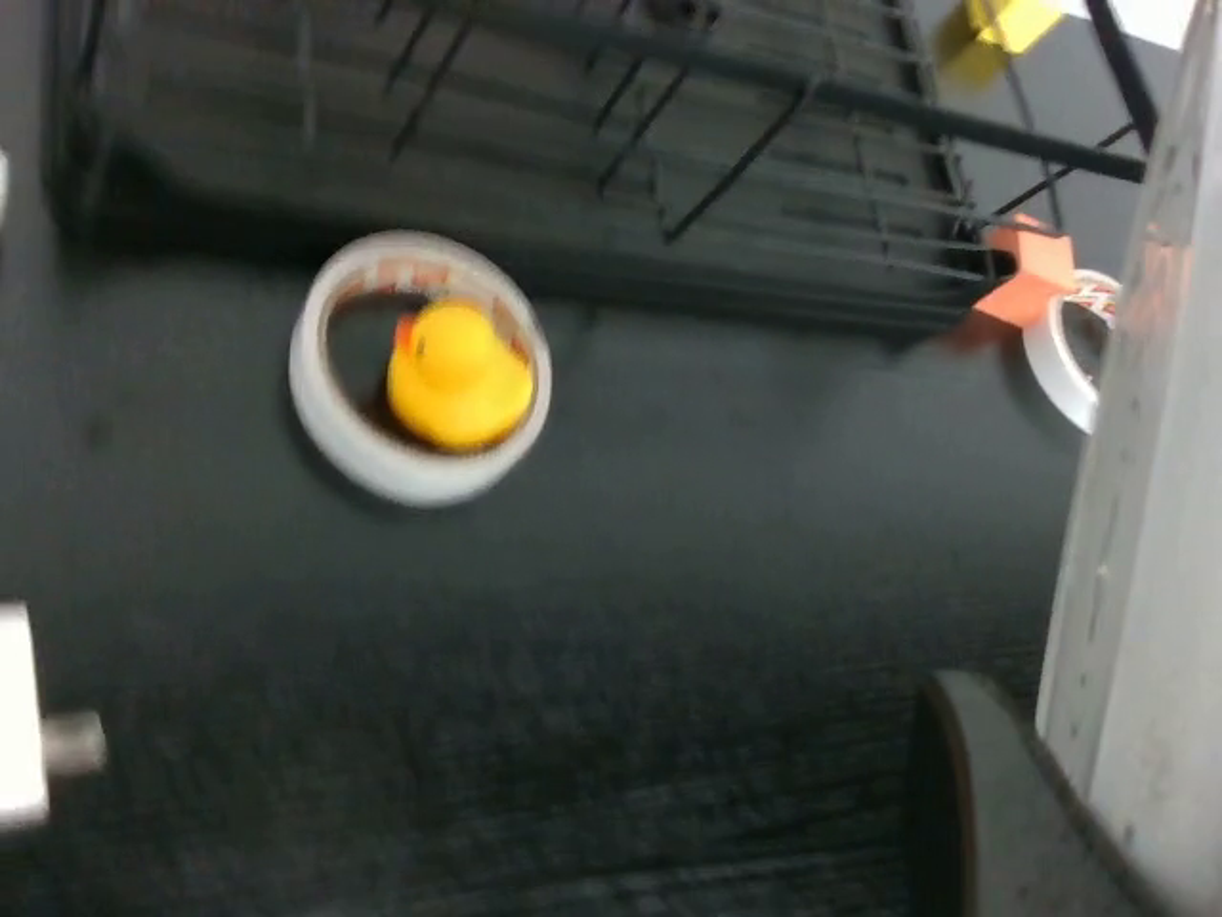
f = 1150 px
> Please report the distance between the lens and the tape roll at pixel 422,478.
About 40.7 cm.
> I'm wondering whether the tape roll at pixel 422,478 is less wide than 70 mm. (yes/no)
No.
